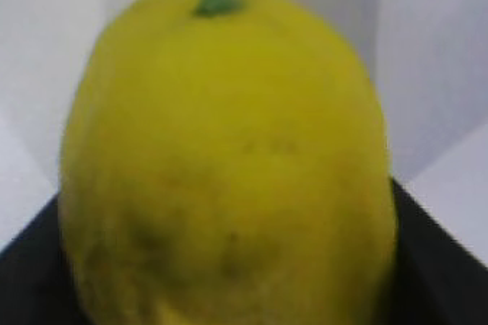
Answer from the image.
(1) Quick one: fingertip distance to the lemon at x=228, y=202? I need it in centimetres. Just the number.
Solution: 4.2
